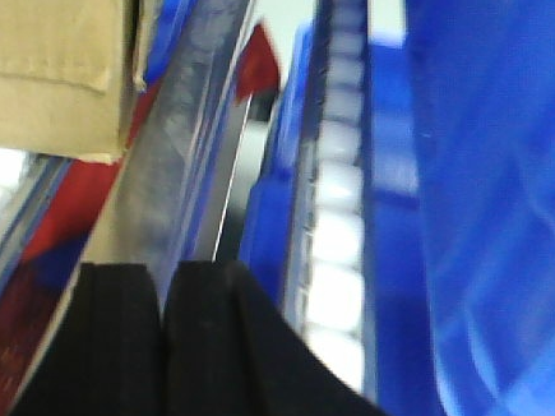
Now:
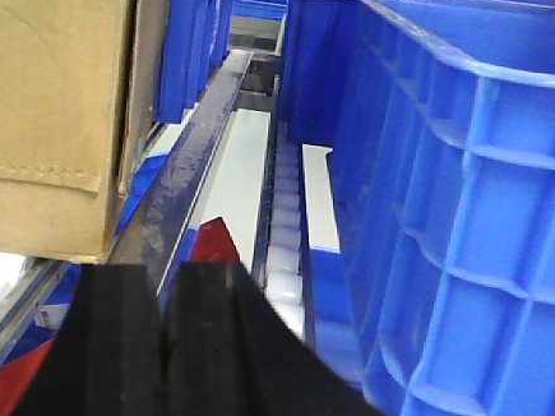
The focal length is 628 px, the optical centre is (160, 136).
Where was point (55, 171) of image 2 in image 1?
[49, 64]
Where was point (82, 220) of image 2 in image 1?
[90, 117]
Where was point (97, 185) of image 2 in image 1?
[105, 82]
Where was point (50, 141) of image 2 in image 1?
[38, 28]
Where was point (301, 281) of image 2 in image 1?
[360, 170]
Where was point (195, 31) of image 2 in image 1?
out of view
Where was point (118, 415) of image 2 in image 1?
on the gripper
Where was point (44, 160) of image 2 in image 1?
[33, 51]
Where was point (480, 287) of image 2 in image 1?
out of view
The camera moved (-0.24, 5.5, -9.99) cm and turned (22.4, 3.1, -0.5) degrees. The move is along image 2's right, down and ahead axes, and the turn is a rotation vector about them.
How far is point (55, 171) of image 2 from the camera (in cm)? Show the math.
Same point in image 1: (49, 64)
Lens distortion: small
With the camera's turn undone = (49, 64) rotated by (-22.4, -3.1, 0.5) degrees = (8, 314)
Shift in y = 314 - 171 = 143 px
Pixels from centre = 314 - 136 = 178 px
Depth = (focal length * move down - pixels from centre * move ahead) / shift = (628 * 5.5 - 178 * (-9.99)) / 143 = (3454 - (-1778.22)) / 143 = 5232.22 / 143 = 36.6 cm
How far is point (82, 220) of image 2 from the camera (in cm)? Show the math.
Same point in image 1: (90, 117)
Lens distortion: small
With the camera's turn undone = (90, 117) rotated by (-22.4, -3.1, 0.5) degrees = (48, 373)
Shift in y = 373 - 220 = 153 px
Pixels from centre = 373 - 136 = 237 px
Depth = (focal length * move down - pixels from centre * move ahead) / shift = (628 * 5.5 - 237 * (-9.99)) / 153 = (3454 - (-2367.63)) / 153 = 5821.63 / 153 = 38.0 cm
